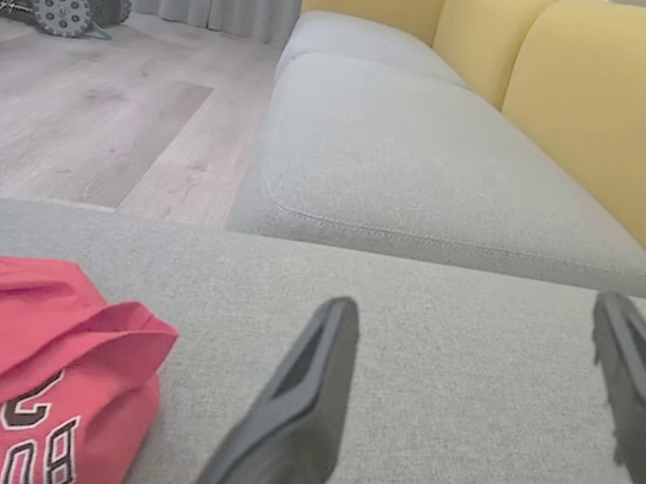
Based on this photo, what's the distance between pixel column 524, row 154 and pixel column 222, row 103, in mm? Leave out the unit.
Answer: 1460
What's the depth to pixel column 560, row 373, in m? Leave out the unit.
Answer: 0.373
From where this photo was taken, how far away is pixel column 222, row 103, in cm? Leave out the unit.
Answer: 228.3
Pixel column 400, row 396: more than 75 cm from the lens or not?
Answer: No
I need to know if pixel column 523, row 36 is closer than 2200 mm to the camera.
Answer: Yes
